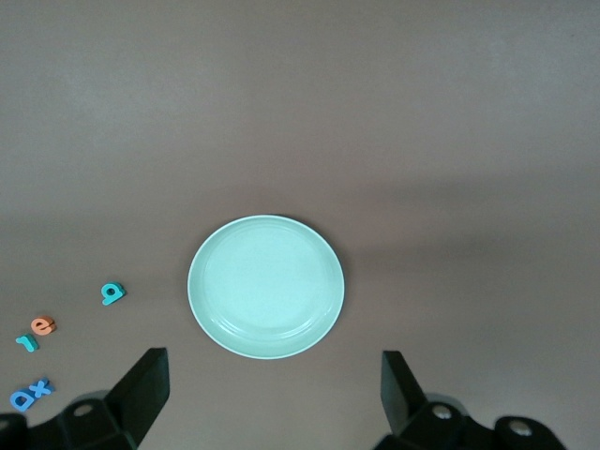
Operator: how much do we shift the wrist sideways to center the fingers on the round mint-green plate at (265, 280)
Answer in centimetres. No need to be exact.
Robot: 3 cm left or so.
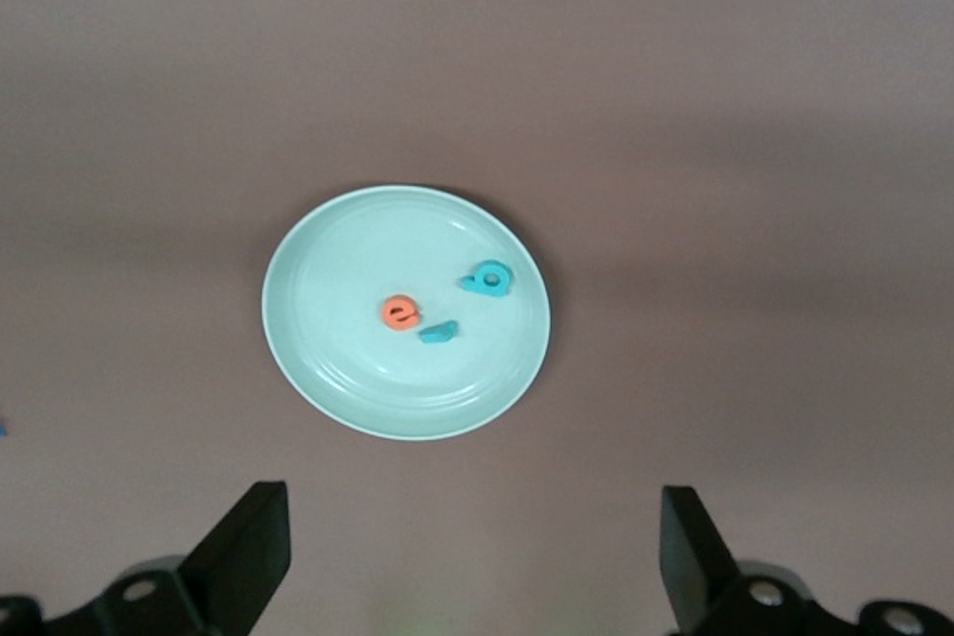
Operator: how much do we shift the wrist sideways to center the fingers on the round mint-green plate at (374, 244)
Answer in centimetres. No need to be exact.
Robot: 9 cm left or so.
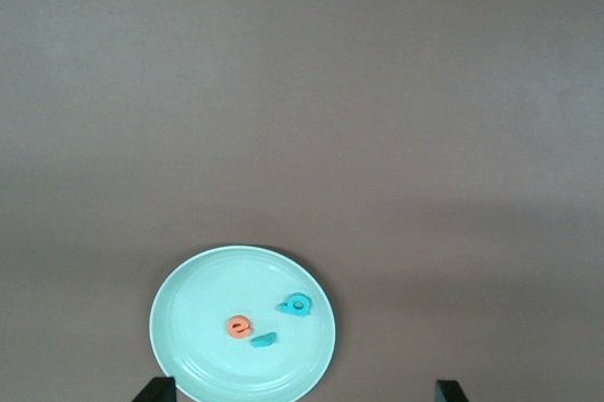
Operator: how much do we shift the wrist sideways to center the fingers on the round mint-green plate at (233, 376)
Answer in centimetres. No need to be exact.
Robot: 11 cm left or so.
